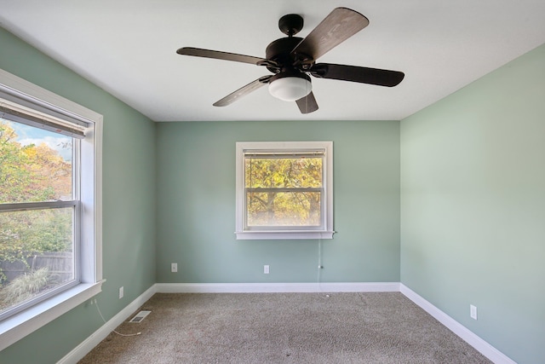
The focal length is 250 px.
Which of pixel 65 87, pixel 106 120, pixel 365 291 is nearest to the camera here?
pixel 65 87

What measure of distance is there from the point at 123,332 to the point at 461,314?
10.7 ft

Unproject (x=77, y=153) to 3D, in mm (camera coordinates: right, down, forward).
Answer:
(-1732, -257, 2246)

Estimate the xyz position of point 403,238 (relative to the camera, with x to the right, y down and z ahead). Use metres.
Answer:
(1.77, 0.76, 3.43)

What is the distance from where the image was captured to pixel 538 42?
65.9 inches

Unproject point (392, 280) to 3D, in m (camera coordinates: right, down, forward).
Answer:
(1.64, 1.35, 3.48)

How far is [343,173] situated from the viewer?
11.5ft

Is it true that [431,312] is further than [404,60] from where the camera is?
Yes

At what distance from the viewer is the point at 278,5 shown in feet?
4.31

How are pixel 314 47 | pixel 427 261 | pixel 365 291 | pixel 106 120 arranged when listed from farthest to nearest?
pixel 365 291
pixel 427 261
pixel 106 120
pixel 314 47

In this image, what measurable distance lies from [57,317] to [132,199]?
131 centimetres

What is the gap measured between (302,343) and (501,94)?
2679 millimetres

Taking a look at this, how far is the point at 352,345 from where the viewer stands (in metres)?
2.29

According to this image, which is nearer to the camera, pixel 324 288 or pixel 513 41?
pixel 513 41

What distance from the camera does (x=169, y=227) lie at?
11.4 ft

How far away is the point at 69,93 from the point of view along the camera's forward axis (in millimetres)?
2018

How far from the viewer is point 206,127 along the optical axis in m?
3.51

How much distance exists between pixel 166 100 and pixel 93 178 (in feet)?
3.45

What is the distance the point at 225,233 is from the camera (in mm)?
3473

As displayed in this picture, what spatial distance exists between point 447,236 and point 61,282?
11.7 ft

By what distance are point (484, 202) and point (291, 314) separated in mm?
2177

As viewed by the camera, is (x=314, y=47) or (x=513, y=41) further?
(x=513, y=41)

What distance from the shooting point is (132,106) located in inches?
114
